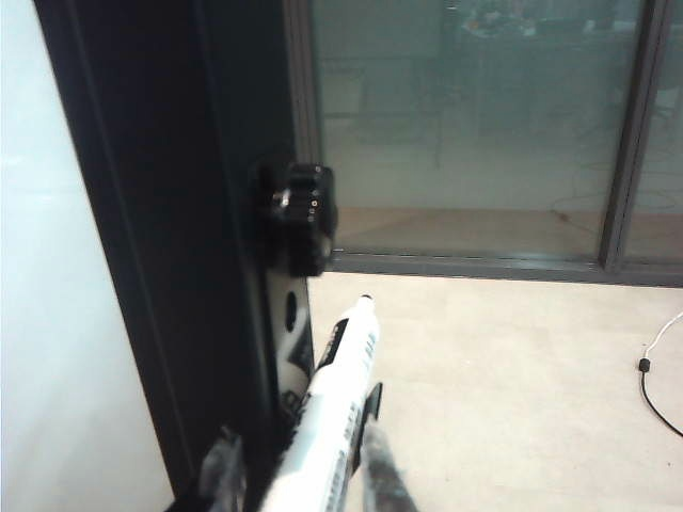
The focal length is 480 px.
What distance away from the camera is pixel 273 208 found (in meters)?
0.088

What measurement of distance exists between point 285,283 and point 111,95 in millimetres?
45

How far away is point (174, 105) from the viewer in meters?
0.074

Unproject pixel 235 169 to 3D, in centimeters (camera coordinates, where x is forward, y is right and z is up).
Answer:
(7.9, -1.8, 1.4)

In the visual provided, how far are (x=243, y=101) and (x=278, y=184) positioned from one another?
0.69 inches

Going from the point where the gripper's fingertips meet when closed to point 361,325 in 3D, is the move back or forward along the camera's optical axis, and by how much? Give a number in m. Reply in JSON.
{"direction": "forward", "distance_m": 0.046}

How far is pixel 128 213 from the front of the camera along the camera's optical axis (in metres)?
0.085

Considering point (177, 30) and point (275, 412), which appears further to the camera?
point (275, 412)

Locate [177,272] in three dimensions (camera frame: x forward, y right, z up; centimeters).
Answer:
(8.8, -3.1, -0.3)

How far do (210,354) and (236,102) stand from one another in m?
0.048

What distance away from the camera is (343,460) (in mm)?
99

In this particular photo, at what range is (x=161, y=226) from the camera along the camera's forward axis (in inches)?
3.33

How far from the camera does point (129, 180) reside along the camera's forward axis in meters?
0.082

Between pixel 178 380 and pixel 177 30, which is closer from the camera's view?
pixel 177 30

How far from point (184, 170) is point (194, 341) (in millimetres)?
35

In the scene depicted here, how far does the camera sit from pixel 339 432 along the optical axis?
0.338ft

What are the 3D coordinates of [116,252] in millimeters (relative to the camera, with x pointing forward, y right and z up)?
(91, -43, 0)

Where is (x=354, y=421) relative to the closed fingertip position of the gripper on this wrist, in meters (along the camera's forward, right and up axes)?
(0.014, 0.011, -0.001)

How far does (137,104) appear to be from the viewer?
0.075 metres

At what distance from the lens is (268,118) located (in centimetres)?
8.8

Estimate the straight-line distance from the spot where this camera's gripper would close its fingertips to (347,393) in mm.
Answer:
21

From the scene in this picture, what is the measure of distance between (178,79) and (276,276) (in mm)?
40
